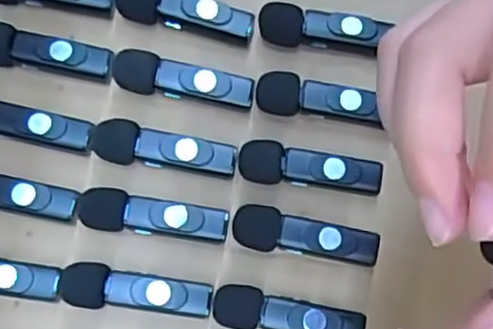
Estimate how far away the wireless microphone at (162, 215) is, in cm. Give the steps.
Edge pixels: (76, 206), (228, 224)
Physical size across the line of sight ≈ 6.9 cm
Size in the image = √((228 − 76)² + (224 − 206)²) = 153 px
Focal length ≈ 660 px
Depth = focal length × physical size ÷ size in the image = 660 × 6.9 ÷ 153 = 29.8 cm
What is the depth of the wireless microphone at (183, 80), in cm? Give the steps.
Edge pixels: (112, 67), (253, 91)
Physical size across the line of sight ≈ 6.7 cm
Size in the image = √((253 − 112)² + (91 − 67)²) = 143 px
Depth = focal length × physical size ÷ size in the image = 660 × 6.7 ÷ 143 = 30.9 cm
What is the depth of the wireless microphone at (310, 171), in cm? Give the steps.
Edge pixels: (238, 159), (382, 175)
Physical size across the line of sight ≈ 6.6 cm
Size in the image = √((382 − 238)² + (175 − 159)²) = 145 px
Depth = focal length × physical size ÷ size in the image = 660 × 6.6 ÷ 145 = 30.0 cm
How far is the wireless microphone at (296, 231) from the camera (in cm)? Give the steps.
Edge pixels: (231, 224), (379, 245)
Physical size across the line of sight ≈ 6.7 cm
Size in the image = √((379 − 231)² + (245 − 224)²) = 149 px
Depth = focal length × physical size ÷ size in the image = 660 × 6.7 ÷ 149 = 29.7 cm
